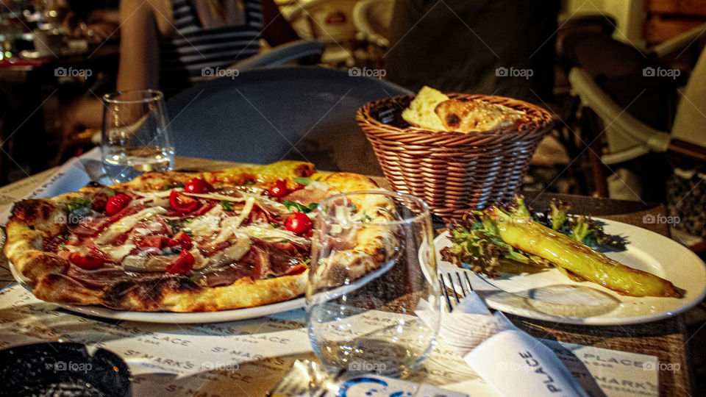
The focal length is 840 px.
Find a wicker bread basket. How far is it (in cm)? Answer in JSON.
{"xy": [453, 154], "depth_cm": 74.9}
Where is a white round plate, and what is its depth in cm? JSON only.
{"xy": [177, 316], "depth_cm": 61.9}
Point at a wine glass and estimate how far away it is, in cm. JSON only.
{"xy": [372, 283], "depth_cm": 56.1}
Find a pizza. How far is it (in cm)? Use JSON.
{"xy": [181, 237], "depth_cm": 73.2}
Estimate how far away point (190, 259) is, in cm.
68.6
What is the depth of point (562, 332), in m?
0.63
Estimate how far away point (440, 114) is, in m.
0.86
